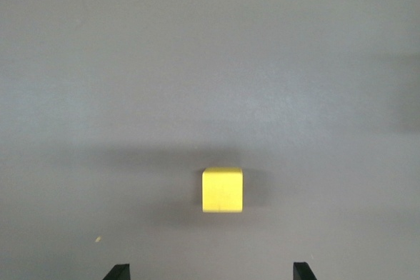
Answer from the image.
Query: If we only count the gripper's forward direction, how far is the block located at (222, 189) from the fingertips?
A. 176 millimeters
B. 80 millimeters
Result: A
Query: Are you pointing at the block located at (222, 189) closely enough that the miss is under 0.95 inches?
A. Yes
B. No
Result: A
